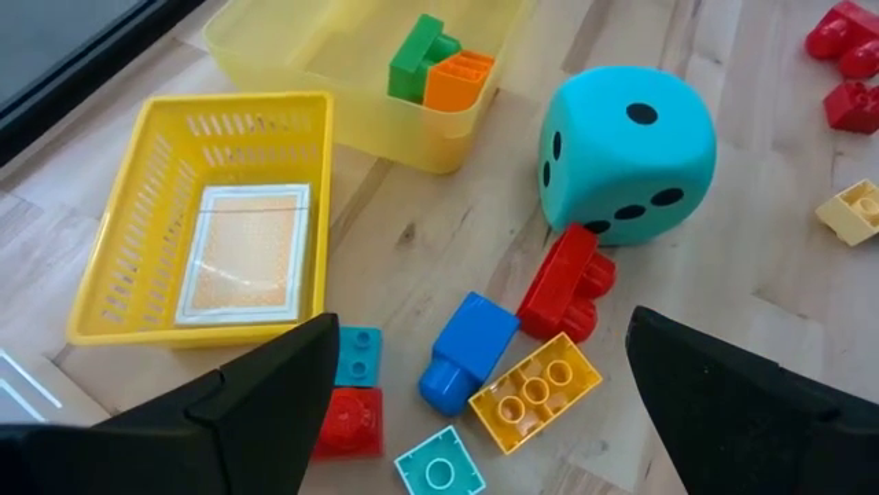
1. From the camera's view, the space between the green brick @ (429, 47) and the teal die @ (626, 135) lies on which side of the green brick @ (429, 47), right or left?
right
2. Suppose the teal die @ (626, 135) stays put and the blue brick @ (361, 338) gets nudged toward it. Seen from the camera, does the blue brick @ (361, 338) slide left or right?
right
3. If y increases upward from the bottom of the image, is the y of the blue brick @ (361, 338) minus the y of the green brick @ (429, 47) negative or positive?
negative
